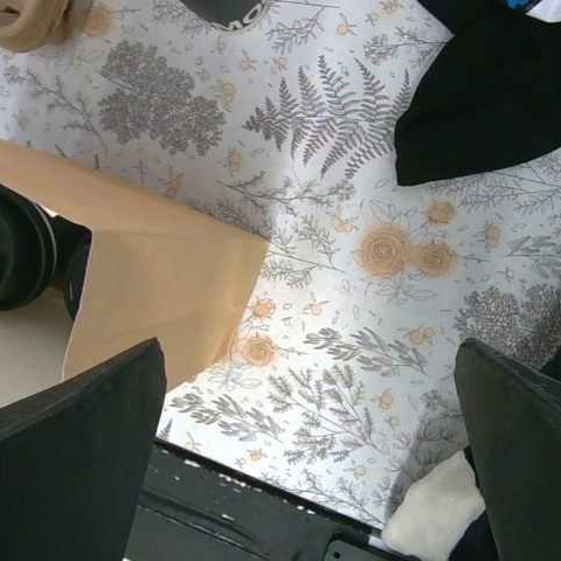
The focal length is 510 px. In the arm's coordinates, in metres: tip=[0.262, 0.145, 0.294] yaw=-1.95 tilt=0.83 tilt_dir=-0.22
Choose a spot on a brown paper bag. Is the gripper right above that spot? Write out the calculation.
Brown paper bag: at (174, 263)
Where the gripper would land: (372, 286)
Gap right in the image ~ -0.088 m
Gap up in the image ~ 0.024 m
Image right, in the arm's axes = (cos(yaw), sin(yaw)) = (cos(-1.95), sin(-1.95)) = (-0.370, -0.929)
Image up, in the arm's axes = (-sin(yaw), cos(yaw)) = (0.929, -0.370)
Move = gap right * image right + gap up * image up = -0.088 * (-0.370, -0.929) + 0.024 * (0.929, -0.370) = (0.055, 0.073) m
Goal = tip + move = (0.262, 0.145) + (0.055, 0.073) = (0.317, 0.218) m
Distance to move = sqrt(0.055**2 + 0.073**2) = 0.091 m
Lined up (within 0.02 m)? 0.091 >= 0.02, so no
